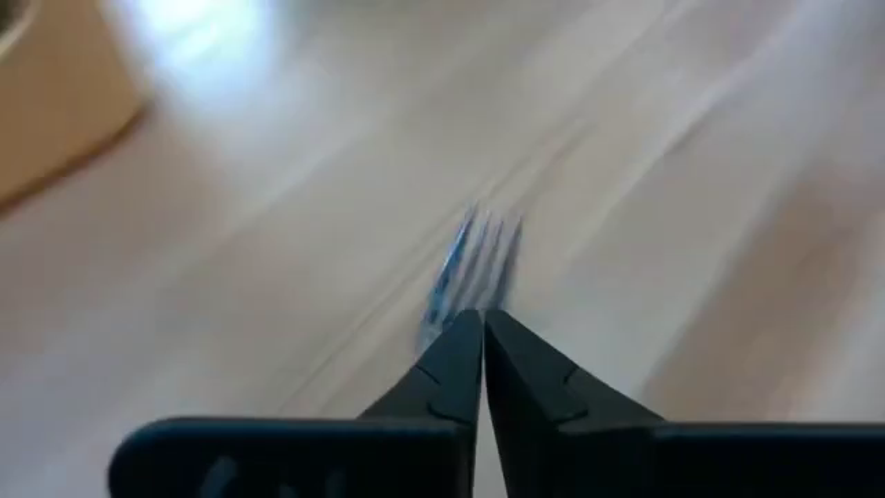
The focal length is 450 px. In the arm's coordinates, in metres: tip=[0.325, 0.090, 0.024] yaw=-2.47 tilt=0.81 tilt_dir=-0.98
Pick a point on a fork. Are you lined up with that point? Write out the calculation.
Fork: pixel (472, 285)
Spot straight below the gripper: (469, 362)
Error right in the image ≈ 0.002 m
Error up in the image ≈ 0.025 m
Image right, in the arm's axes = (cos(yaw), sin(yaw)) = (cos(-2.47), sin(-2.47)) = (-0.783, -0.622)
Image up, in the arm's axes = (-sin(yaw), cos(yaw)) = (0.622, -0.783)
Move = error right × image right + error up × image up = 0.002 × (-0.783, -0.622) + 0.025 × (0.622, -0.783) = (0.014, -0.021) m
Target = tip + move = (0.325, 0.090) + (0.014, -0.021) = (0.339, 0.069) m
Distance to move = √(0.014² + (-0.021)²) = 0.025 m
Lined up (within 0.02 m)? 0.025 ≥ 0.02, so no
